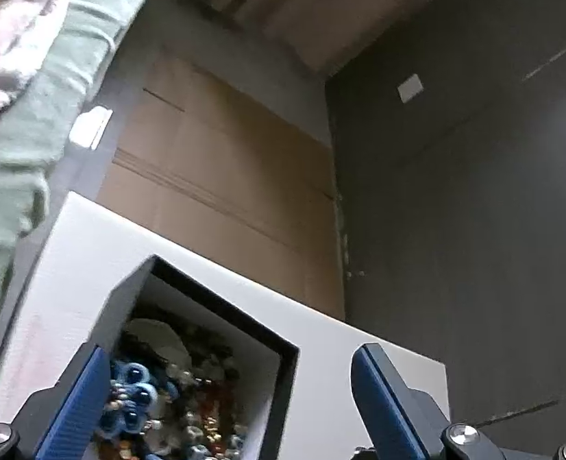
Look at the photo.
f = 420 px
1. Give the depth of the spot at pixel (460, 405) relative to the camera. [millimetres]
It's roughly 732 millimetres from the lens.
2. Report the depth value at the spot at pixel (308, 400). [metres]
Estimated at 0.299 metres.
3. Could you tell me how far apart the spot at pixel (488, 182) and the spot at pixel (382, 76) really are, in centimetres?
66.6 centimetres or so.
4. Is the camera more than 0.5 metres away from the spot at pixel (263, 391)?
no
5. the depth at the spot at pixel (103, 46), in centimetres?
About 34.6 centimetres from the camera.
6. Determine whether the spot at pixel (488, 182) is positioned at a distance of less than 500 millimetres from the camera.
no
